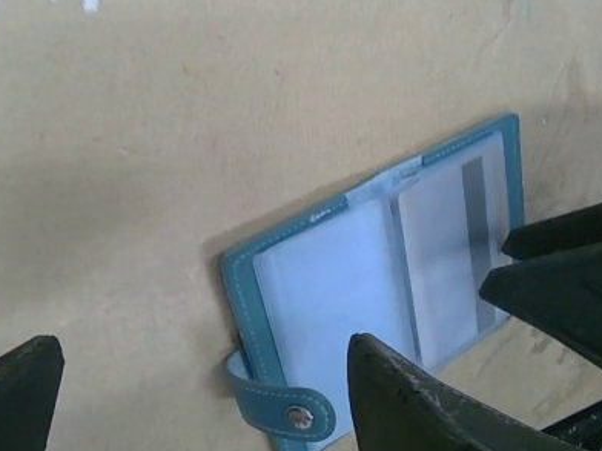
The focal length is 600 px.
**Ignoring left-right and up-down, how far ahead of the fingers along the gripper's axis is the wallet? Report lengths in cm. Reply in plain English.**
Around 8.0 cm forward.

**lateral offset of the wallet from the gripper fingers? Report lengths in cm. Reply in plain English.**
Roughly 7.3 cm to the right.

